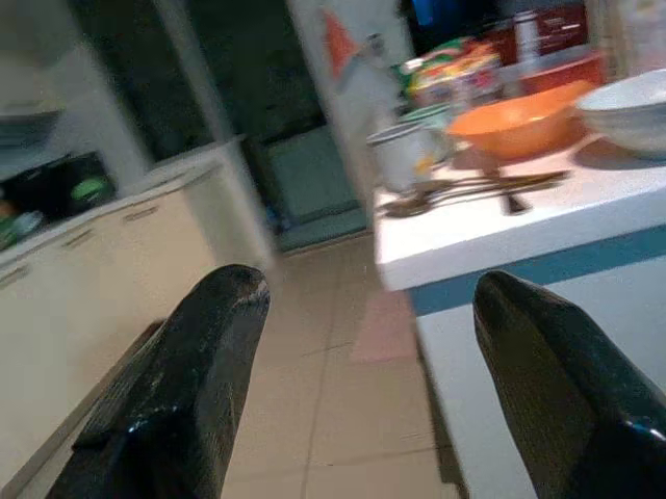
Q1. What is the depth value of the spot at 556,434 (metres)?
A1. around 0.068 m

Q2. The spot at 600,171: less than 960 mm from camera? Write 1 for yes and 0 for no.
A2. 1

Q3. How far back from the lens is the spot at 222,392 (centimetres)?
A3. around 7.0 cm

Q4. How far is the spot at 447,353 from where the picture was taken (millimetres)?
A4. around 436 mm

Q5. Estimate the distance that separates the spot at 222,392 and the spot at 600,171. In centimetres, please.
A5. around 45.2 cm

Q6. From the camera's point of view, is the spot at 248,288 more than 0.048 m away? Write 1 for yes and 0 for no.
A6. 1

